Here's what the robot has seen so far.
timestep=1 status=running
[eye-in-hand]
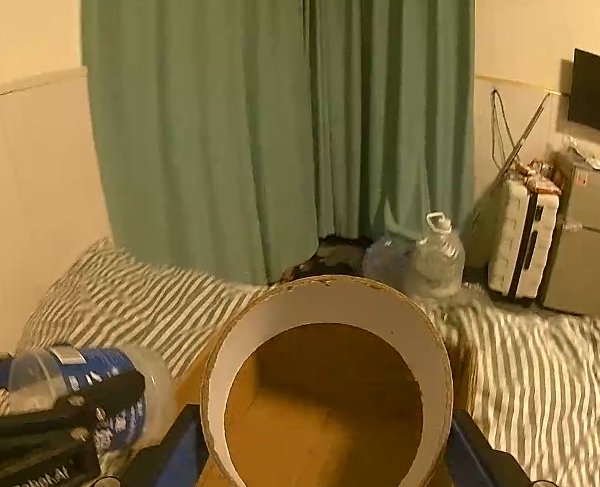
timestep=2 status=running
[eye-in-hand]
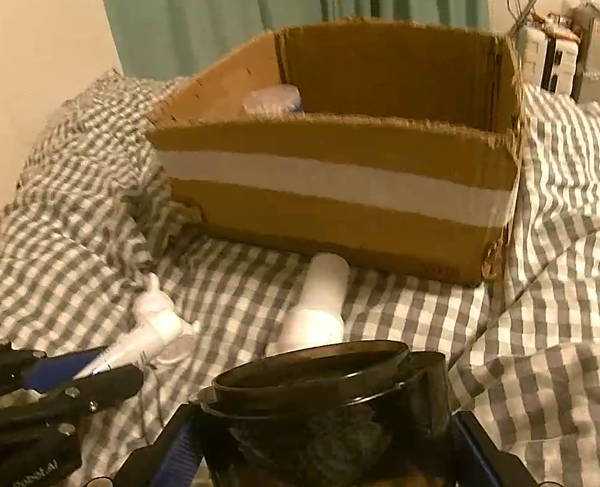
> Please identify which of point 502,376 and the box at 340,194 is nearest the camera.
point 502,376
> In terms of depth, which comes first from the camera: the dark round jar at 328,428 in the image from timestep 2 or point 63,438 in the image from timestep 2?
the dark round jar at 328,428 in the image from timestep 2
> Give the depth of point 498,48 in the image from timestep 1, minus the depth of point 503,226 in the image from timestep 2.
1.47 m
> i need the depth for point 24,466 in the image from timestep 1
0.08 m
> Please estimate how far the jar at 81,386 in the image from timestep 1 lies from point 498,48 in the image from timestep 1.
2.27 m
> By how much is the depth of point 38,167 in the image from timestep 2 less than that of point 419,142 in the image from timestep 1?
1.50 m
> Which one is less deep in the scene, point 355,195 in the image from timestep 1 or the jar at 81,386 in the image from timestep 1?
the jar at 81,386 in the image from timestep 1
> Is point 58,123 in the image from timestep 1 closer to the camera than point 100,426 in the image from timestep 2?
nope
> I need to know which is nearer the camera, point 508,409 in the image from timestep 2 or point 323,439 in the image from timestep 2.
point 323,439 in the image from timestep 2
